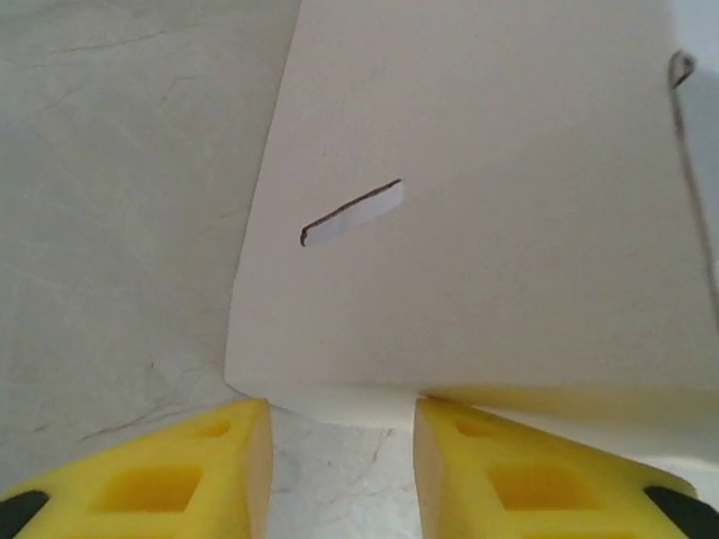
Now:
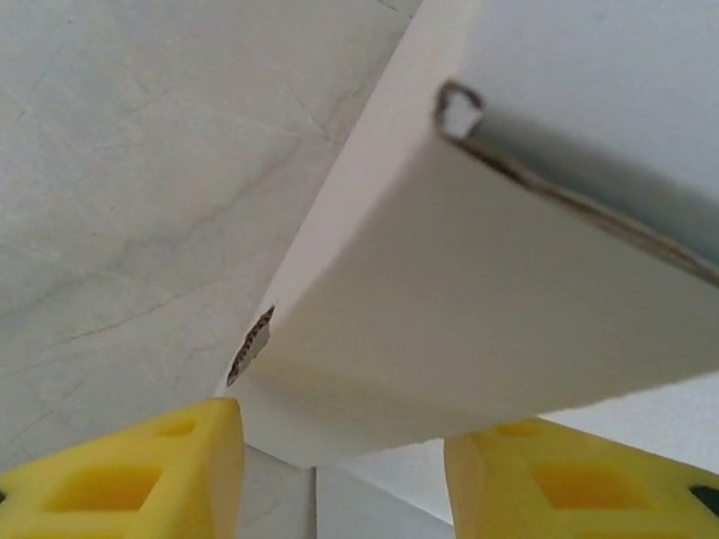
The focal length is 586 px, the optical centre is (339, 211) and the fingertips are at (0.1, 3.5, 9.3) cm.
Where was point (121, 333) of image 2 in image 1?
[114, 53]
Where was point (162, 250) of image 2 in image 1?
out of view
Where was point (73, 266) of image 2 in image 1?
out of view
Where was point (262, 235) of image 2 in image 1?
out of view
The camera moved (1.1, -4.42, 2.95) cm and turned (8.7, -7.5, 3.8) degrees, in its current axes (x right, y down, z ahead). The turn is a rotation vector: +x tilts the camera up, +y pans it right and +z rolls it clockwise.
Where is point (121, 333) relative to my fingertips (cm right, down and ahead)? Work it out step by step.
Same point in image 1: (114, 53)
Lens distortion: small
Without the rotation = (114, 53) rotated by (-8.7, 7.5, -3.8) degrees = (197, 161)
Parallax in y = 161 - 333 = -172 px
Pixels from centre = 161 - 211 = -50 px
Depth = (focal length × move down - pixels from centre × move ahead) / parallax = (586 × (-4.42) - (-50) × 2.95) / (-172) = (-2590.12 - (-147.5)) / (-172) = -2442.62 / (-172) = 14.2 cm
Right of the camera = (x - centre x) × depth / focal length = (121 - 339) × 14.2 / 586 = -5.3 cm
Down from the camera = (y - centre y) × depth / focal length = (333 - 211) × 14.2 / 586 = 3.0 cm
Offset = (right, down, depth) - fingertips = (-5.3, 3.0, 14.2) - (0.1, 3.5, 9.3) = (-5.4, -0.5, 4.9) cm
Would the fingertips close on that exact spot? no
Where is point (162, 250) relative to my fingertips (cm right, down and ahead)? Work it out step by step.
Same point in image 1: out of view, so can't triangulate
Estimated depth ≈ 15.2 cm
Right of the camera = (x - centre x) × depth / focal length = (162 - 339) × 15.2 / 586 = -4.6 cm
Down from the camera = (y - centre y) × depth / focal length = (250 - 211) × 15.2 / 586 = 1.0 cm
Offset = (right, down, depth) - fingertips = (-4.6, 1.0, 15.2) - (0.1, 3.5, 9.3) = (-4.7, -2.5, 5.9) cm
Would the fingertips close on that exact spot? no
